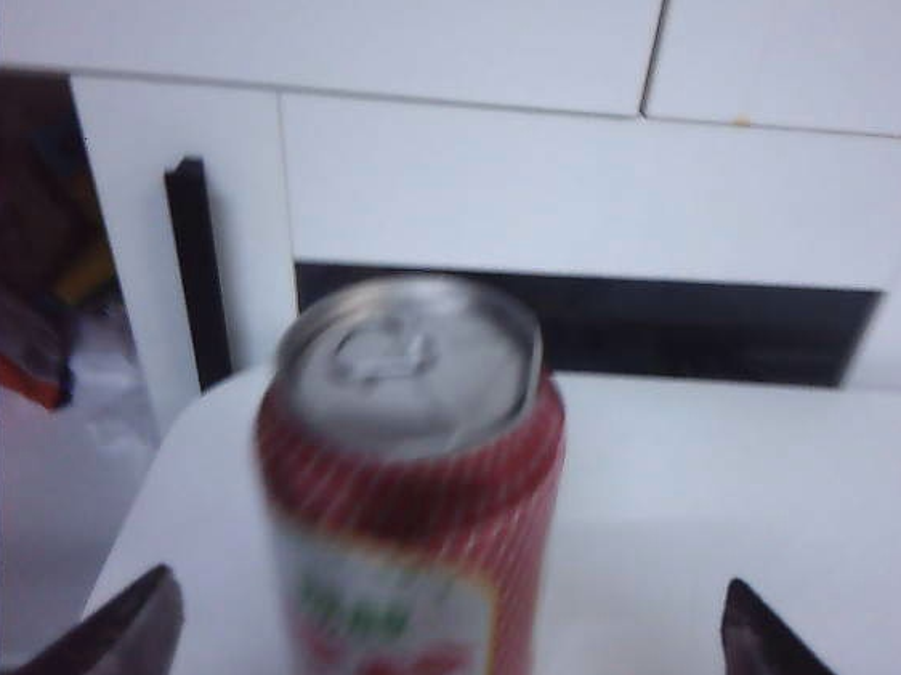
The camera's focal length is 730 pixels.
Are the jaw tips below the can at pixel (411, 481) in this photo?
yes
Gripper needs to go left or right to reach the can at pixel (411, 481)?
left
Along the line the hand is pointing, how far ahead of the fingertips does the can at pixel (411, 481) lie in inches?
about 1.3 in
